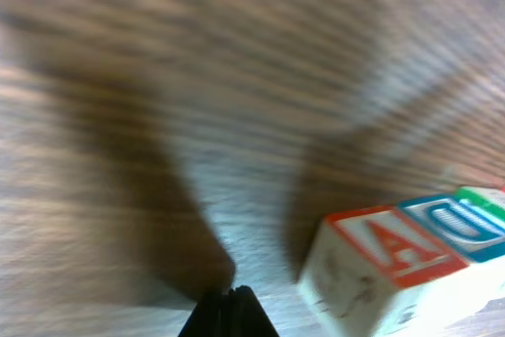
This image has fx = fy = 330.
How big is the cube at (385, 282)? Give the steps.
Actual size: about 4.2 cm
Opposite edges: (327, 216), (425, 328)
Size in the image = sqrt((425 - 327)^2 + (328 - 216)^2) = 149 px
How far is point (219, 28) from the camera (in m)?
0.06
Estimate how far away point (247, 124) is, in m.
0.07
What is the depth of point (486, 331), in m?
0.29
